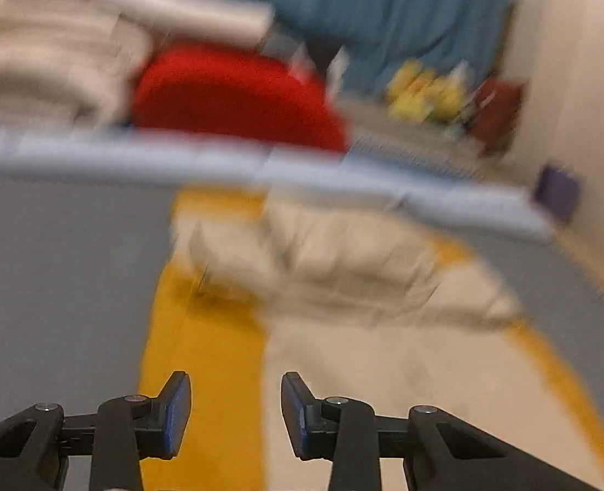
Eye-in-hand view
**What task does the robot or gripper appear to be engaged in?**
Apparently handling or folding cloth.

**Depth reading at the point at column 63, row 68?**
roughly 87.6cm

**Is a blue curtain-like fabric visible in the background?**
Yes, a blue curtain-like fabric hangs at the top of the photo.

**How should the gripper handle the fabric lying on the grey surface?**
Pinch an edge and lift gently.

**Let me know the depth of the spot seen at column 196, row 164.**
roughly 90.9cm

